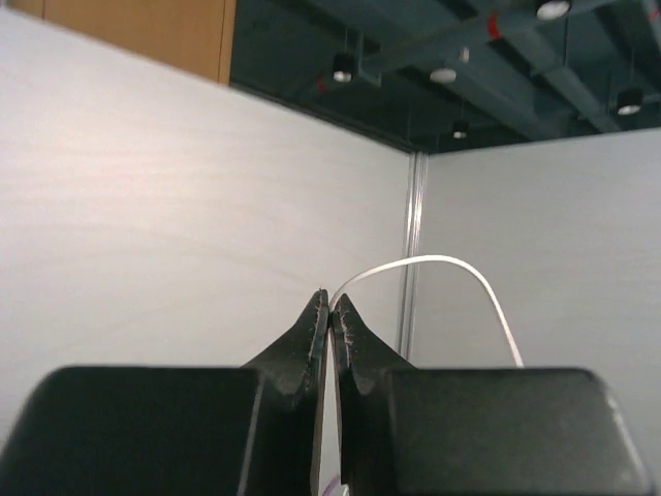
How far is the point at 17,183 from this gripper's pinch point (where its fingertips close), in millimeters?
493

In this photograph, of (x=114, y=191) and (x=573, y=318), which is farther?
(x=573, y=318)

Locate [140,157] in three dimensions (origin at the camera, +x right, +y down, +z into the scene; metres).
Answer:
(-0.265, -0.128, 0.557)

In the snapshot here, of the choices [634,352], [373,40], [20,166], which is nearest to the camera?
[20,166]

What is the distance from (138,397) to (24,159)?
572 millimetres

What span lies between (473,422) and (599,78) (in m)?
4.395

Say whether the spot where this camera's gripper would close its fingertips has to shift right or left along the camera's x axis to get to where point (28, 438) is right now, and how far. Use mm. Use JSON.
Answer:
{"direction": "left", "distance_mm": 17}

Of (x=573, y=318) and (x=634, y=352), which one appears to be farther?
(x=573, y=318)

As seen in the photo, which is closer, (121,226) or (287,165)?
(121,226)

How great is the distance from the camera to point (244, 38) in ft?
9.986

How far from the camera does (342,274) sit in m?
0.830

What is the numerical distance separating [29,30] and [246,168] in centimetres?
31.6

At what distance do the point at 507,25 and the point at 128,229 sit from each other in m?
2.375

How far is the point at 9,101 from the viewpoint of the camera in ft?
1.508

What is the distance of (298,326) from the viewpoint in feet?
0.353

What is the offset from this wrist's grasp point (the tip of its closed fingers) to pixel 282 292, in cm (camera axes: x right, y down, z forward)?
(-8.3, 6.0, 58.3)

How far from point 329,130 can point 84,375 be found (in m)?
0.787

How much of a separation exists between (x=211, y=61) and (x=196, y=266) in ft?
4.240

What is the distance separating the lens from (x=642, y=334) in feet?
2.152

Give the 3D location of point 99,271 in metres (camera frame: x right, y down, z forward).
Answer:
(-0.308, 0.029, 0.532)

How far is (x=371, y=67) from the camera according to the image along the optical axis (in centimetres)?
279.6

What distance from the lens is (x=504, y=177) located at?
2.731ft

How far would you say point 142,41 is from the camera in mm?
1434

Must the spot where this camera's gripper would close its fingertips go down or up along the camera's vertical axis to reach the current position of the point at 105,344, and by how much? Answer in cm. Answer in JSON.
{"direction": "down", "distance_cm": 11.1}

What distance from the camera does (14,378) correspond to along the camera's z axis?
47.8cm

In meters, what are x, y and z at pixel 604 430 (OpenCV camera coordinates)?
(0.021, 0.014, 0.031)

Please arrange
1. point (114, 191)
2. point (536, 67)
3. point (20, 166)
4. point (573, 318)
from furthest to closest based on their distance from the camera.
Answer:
point (536, 67) → point (573, 318) → point (114, 191) → point (20, 166)
